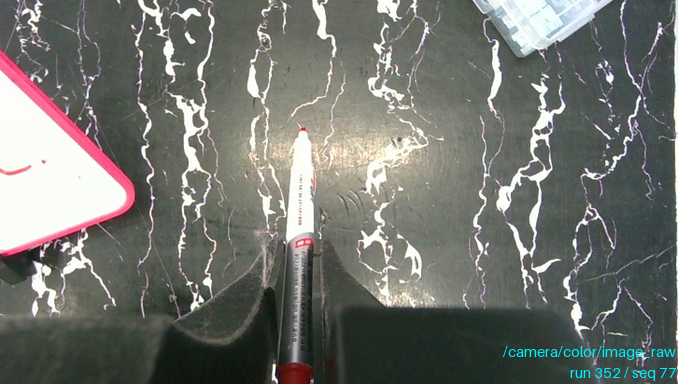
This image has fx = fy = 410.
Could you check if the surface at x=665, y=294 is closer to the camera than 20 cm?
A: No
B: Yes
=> A
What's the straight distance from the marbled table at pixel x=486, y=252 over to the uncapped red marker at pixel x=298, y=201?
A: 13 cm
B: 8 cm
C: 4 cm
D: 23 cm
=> D
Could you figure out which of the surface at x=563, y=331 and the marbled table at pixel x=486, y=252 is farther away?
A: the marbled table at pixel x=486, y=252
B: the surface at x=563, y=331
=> A
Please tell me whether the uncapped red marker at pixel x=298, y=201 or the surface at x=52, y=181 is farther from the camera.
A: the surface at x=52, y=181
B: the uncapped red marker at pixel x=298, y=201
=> A
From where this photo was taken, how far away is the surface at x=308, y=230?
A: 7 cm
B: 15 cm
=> B
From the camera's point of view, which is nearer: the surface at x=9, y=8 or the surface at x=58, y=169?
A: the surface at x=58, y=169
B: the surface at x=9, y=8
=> A
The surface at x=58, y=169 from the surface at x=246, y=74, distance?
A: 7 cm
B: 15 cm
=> B
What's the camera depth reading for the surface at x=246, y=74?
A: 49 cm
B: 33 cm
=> B
